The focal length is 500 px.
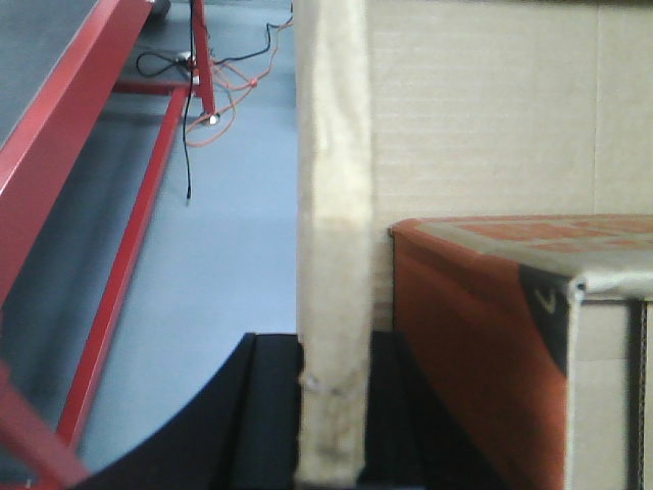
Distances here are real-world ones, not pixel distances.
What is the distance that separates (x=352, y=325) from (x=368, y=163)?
2.8 centimetres

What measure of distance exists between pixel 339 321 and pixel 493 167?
191 millimetres

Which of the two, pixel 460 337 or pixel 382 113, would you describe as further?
pixel 382 113

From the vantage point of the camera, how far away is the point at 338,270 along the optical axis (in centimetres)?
8.5

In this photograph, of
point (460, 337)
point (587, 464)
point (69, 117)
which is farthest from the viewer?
point (69, 117)

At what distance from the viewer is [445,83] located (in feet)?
0.811

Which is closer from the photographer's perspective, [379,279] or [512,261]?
[512,261]

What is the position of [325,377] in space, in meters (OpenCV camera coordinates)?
(0.002, 0.025, 0.081)

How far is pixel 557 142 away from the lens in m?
0.257

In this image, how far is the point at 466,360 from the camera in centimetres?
15.9

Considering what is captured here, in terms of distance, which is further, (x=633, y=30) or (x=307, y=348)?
(x=633, y=30)

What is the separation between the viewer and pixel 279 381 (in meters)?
0.092

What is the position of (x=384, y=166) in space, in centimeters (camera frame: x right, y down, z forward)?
(3.5, -2.8, 25.6)

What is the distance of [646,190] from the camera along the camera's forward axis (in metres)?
0.276

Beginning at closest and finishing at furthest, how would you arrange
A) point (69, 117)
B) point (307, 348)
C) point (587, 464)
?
point (307, 348) < point (587, 464) < point (69, 117)

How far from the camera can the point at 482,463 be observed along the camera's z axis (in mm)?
70

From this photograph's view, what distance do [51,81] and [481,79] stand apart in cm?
71.4

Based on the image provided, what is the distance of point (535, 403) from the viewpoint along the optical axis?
13.0cm

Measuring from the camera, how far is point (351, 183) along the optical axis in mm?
86

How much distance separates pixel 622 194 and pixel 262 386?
258 millimetres

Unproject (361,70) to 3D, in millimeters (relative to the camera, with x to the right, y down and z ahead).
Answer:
(9, -28, 93)

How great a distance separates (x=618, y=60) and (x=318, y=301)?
27.7cm

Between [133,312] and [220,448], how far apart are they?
114.7 centimetres
